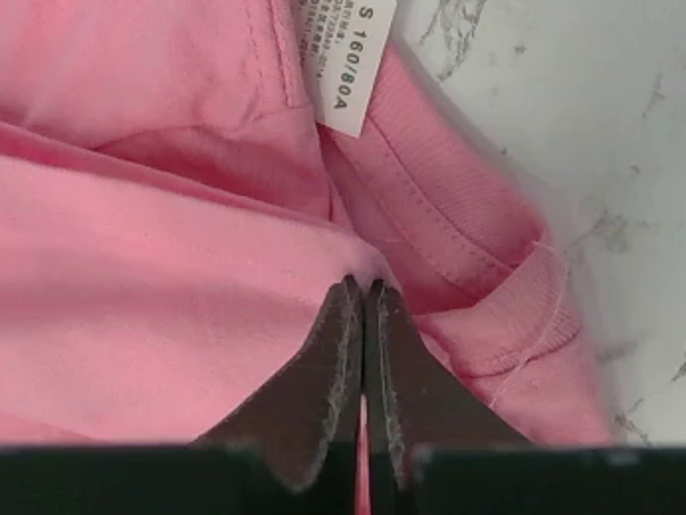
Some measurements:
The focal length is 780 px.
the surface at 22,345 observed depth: 196 millimeters
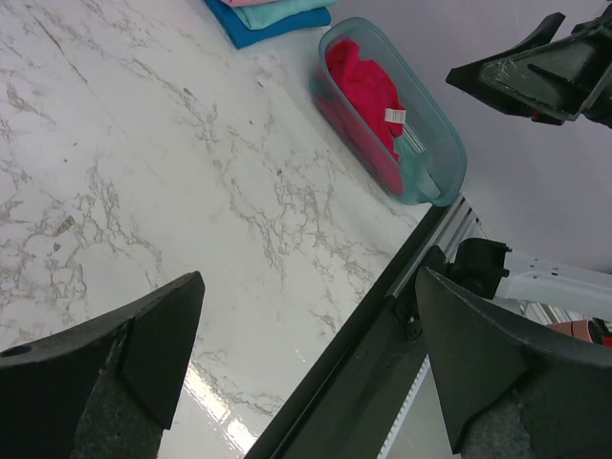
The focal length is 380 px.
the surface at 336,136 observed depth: 656 millimeters
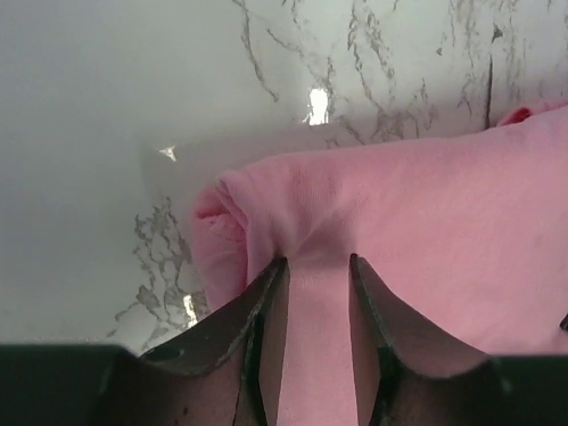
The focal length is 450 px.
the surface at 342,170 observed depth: 144 millimeters
